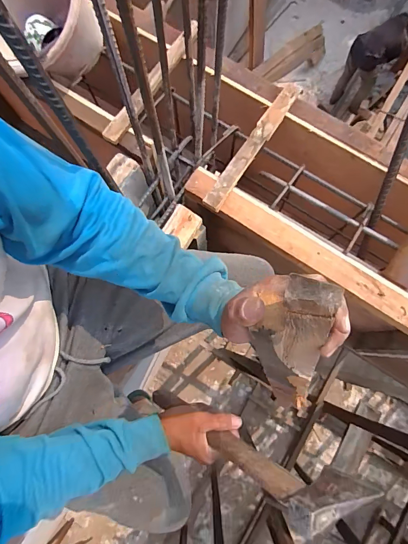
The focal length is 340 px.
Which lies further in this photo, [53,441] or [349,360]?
[349,360]

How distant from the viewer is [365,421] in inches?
58.18

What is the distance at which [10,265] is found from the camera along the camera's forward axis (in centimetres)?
43.9

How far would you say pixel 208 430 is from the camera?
439 millimetres

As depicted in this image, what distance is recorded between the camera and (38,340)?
0.44 metres

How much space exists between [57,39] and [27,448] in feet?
2.38

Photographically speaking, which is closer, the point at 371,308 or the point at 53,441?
the point at 53,441

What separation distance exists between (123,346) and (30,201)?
13.24 inches

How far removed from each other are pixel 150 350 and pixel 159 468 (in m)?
0.20

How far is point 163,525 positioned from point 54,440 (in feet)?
0.95

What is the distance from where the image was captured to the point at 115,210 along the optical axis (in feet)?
1.27

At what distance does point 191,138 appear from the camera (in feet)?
2.51

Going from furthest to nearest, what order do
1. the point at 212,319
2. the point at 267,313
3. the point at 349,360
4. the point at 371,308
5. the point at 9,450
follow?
the point at 349,360, the point at 371,308, the point at 9,450, the point at 212,319, the point at 267,313

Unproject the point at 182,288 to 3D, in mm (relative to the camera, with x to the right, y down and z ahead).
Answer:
(-24, 17, 361)

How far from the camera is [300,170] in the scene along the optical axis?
0.75 m

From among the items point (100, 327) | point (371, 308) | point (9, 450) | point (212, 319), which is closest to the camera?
point (212, 319)

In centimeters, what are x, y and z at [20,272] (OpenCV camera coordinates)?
(-24.7, 0.0, 45.2)

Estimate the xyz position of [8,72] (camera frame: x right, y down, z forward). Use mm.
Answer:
(-186, -190, 320)

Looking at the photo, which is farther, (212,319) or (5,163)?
(212,319)

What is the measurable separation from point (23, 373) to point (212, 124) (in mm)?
639

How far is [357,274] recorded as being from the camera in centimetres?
65.1

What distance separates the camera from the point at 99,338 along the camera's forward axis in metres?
0.53

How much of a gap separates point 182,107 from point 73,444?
727 millimetres
